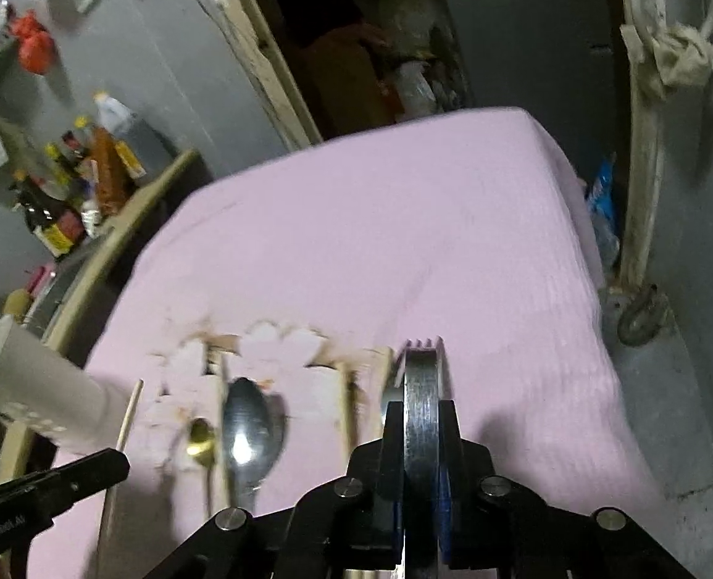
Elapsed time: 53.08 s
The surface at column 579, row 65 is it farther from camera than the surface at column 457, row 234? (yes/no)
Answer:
yes
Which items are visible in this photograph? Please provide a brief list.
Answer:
Spoons, fork, sticks, bottles, white container, pink cloth, gripper
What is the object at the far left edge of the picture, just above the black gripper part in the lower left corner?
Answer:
It is a white container with small holes in it.
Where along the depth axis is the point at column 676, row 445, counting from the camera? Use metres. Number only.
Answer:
0.579
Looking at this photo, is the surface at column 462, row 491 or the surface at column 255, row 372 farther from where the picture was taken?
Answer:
surface at column 255, row 372
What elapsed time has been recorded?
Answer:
The recorded elapsed time is 53.08 seconds.
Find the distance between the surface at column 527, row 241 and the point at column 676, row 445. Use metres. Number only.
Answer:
0.810
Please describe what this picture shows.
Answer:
A black gripper is positioned over a surface covered with a worn pink cloth, on which utensils and thin sticks are laid out, with bottles on a shelf against a grey wall behind.
